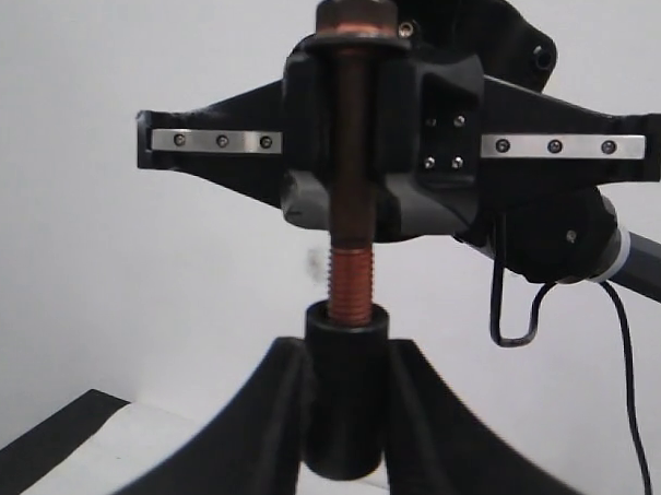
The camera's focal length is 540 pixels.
**Which is further into the scene, pixel (580, 327) or the copper-coloured bolt seen at (353, 184)?**
It's pixel (580, 327).

**Okay, the black sleeve seen at (344, 395) versus pixel (14, 116): which one's closer to the camera?**
That would be the black sleeve seen at (344, 395).

**Which one is deeper in the image, pixel (652, 119) or pixel (56, 375)?**
Pixel (56, 375) sits farther back.

